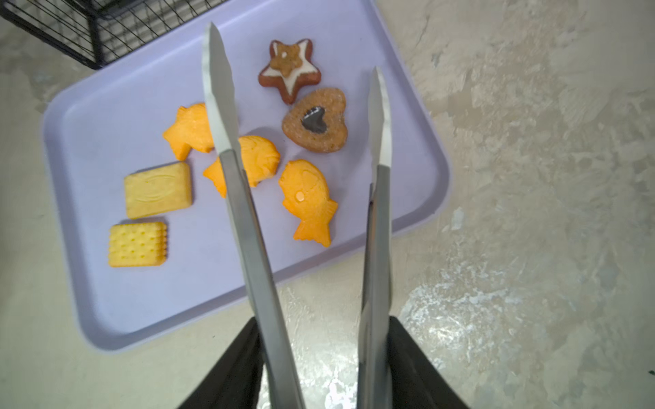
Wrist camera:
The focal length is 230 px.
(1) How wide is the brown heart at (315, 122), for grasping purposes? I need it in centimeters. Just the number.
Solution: 4.9
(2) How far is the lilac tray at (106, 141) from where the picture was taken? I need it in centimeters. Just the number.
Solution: 22.0
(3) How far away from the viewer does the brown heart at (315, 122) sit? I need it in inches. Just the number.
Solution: 7.1
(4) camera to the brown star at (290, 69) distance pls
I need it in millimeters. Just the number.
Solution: 186
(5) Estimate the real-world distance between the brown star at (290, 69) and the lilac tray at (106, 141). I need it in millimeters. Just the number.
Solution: 190
